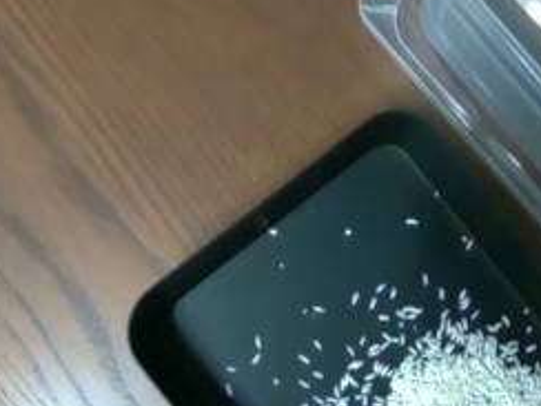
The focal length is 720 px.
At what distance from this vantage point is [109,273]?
39.6 cm

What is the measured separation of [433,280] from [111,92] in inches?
8.07

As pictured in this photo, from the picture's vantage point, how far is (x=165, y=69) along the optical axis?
0.410 meters

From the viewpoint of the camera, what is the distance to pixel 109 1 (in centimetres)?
41.5

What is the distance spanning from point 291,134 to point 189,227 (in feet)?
0.249

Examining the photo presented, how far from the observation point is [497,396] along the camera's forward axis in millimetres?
382

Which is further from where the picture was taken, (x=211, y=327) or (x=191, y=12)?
(x=191, y=12)

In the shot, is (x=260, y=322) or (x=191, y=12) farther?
(x=191, y=12)

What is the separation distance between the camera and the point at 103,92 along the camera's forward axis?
1.340ft

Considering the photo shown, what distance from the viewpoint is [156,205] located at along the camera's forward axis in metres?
0.400

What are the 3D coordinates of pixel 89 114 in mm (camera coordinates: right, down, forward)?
(-97, -48, 407)

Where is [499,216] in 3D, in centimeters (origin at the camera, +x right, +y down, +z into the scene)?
(12.9, 0.7, 39.4)

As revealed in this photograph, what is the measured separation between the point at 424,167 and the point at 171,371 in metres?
0.177

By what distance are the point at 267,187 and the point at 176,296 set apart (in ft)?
0.250

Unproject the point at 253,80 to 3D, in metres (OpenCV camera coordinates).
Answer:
(-0.008, -0.068, 0.408)

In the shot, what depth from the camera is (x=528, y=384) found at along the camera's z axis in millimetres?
383

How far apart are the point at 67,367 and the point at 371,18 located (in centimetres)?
25.4

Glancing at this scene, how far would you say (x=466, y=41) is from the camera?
14.32 inches

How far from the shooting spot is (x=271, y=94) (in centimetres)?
40.7

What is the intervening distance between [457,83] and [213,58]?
13.8cm
